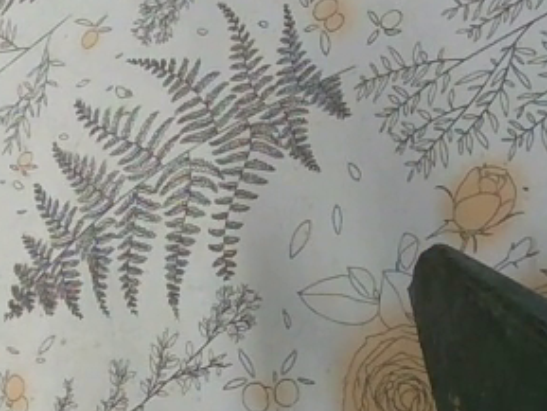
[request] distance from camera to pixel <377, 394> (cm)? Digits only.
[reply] 23.2
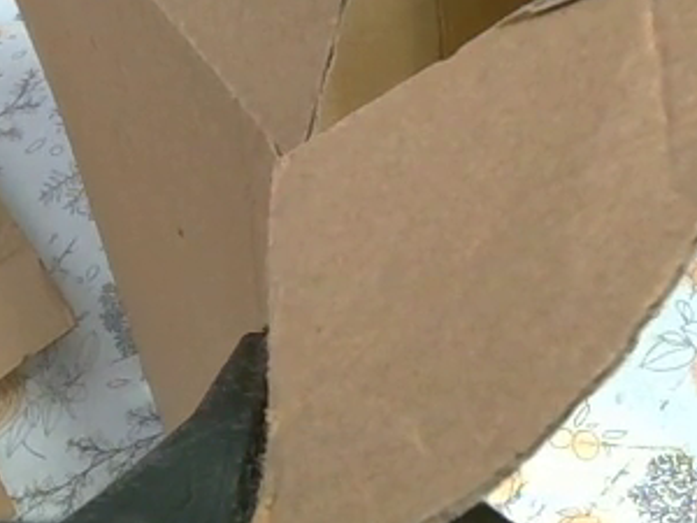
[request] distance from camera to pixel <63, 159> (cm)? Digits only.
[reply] 48.3
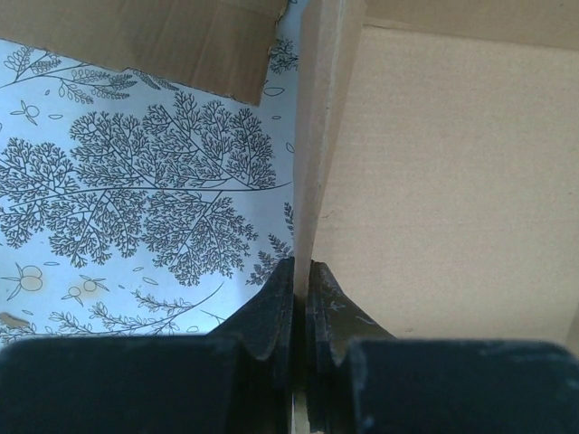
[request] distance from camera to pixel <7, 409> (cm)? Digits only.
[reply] 3.1
